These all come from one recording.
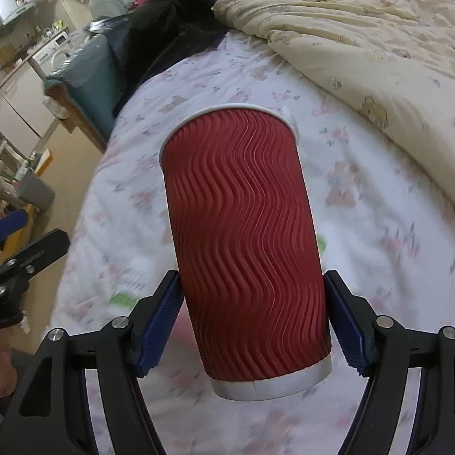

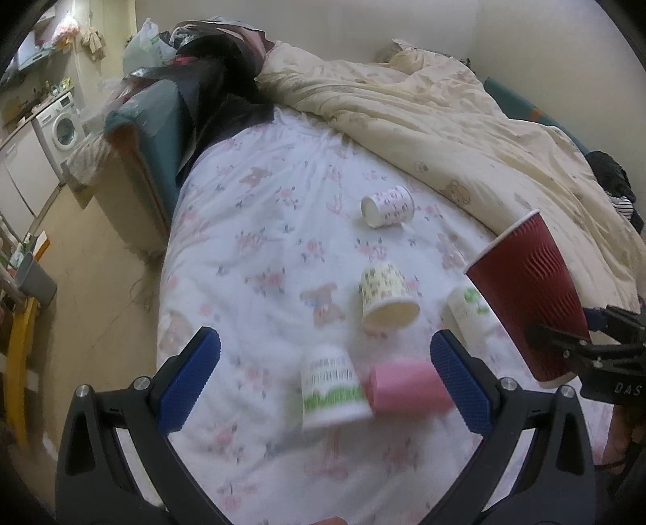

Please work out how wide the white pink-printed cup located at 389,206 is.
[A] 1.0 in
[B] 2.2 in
[B]
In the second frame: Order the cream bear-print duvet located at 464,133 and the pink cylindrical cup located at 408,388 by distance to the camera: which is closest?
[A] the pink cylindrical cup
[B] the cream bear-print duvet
[A]
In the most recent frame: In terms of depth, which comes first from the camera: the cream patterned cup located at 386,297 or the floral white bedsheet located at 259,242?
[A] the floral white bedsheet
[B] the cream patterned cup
[B]
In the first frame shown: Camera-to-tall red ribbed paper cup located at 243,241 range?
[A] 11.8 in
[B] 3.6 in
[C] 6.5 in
[B]
